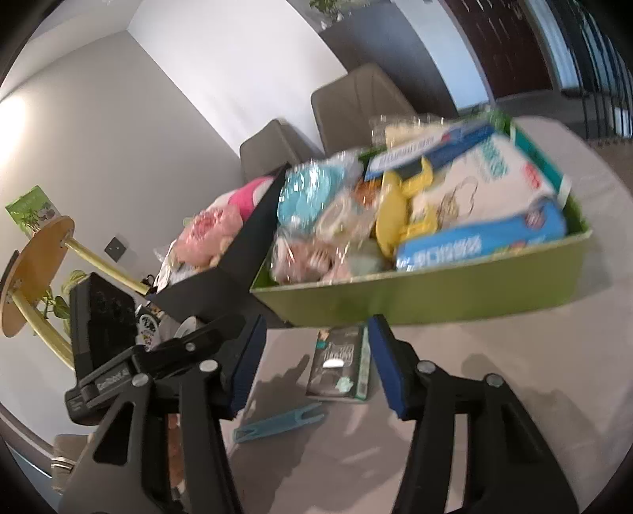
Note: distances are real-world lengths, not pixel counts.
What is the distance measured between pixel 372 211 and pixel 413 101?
41.73 inches

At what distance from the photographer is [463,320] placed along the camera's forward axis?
15.2cm

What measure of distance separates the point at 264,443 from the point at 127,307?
186 millimetres

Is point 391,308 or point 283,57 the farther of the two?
point 283,57

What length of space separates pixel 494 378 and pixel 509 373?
0.08 m

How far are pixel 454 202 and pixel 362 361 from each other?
0.14 metres

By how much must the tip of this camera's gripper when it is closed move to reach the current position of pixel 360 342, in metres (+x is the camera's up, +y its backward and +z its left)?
(-0.030, -0.051, -0.032)

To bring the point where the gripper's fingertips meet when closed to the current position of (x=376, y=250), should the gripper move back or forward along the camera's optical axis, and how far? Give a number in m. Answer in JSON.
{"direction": "forward", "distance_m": 0.038}

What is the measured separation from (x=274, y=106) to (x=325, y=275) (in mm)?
1240

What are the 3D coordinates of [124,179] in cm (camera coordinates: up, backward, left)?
(37.2, -83.4, 91.9)

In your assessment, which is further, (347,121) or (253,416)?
(347,121)

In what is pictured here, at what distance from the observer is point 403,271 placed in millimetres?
133

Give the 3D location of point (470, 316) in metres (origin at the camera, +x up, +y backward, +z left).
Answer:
(-0.042, -0.146, -0.109)

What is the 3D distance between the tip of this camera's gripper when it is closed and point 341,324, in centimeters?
9.3

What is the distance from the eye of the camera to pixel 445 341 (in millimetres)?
153

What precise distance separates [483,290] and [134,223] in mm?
1215

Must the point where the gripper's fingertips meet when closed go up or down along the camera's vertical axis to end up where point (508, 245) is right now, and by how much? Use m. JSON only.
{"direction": "up", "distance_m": 0.043}

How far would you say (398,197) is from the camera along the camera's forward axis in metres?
0.18

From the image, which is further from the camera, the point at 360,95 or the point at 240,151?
the point at 240,151

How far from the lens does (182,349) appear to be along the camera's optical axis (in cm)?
11.7

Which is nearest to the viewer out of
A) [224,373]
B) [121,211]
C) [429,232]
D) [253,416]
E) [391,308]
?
[224,373]

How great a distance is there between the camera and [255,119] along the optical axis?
46.81 inches

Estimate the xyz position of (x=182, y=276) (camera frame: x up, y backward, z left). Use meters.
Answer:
(-0.024, -0.275, 0.173)

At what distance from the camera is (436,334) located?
16.1cm

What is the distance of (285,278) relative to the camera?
0.21 m

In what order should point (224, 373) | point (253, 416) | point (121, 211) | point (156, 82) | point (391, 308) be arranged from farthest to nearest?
point (156, 82)
point (121, 211)
point (253, 416)
point (391, 308)
point (224, 373)

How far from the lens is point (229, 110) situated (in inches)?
45.97
